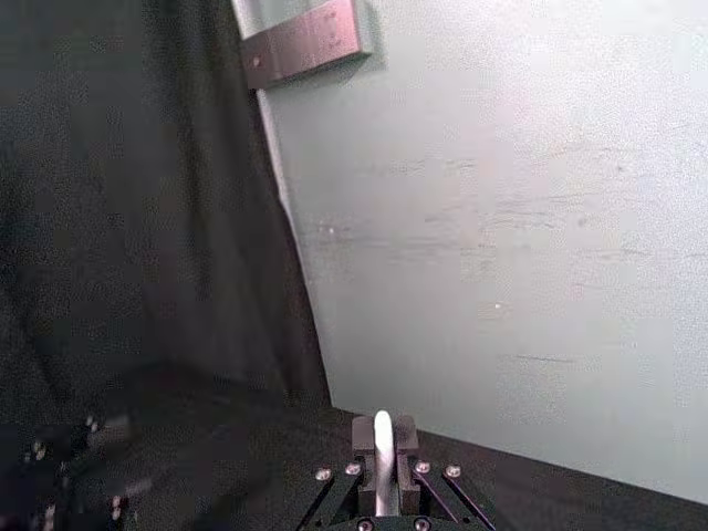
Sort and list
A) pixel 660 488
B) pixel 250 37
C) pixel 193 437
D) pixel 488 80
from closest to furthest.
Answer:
1. pixel 193 437
2. pixel 488 80
3. pixel 660 488
4. pixel 250 37

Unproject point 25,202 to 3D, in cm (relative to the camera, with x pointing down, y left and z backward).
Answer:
(-9.9, 50.8, -67.0)

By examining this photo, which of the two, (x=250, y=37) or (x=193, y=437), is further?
(x=250, y=37)

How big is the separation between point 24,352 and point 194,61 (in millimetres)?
570

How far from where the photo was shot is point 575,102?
0.575 m

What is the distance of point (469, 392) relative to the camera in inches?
31.83

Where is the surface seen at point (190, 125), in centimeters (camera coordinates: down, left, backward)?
(-26.2, 30.2, -80.4)

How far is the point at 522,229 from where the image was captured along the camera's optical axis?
66.5cm

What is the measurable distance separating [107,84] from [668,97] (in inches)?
32.21

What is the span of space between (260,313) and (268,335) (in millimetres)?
52

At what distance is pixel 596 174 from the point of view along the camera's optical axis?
0.587m

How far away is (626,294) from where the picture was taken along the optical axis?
0.613 metres

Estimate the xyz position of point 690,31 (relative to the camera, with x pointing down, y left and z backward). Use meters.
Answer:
(-0.268, -0.384, -0.493)

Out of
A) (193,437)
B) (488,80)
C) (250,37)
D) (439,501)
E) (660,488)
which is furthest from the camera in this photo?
(250,37)

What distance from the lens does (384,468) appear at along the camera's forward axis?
0.142m

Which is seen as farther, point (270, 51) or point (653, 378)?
point (270, 51)

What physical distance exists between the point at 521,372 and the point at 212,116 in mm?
724

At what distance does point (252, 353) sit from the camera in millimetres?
935

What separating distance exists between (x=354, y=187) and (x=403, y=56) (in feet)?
0.777

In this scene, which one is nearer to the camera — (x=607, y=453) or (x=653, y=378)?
(x=653, y=378)

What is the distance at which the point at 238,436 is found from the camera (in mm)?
558

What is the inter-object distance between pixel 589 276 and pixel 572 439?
292 mm

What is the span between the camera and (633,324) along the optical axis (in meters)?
0.619
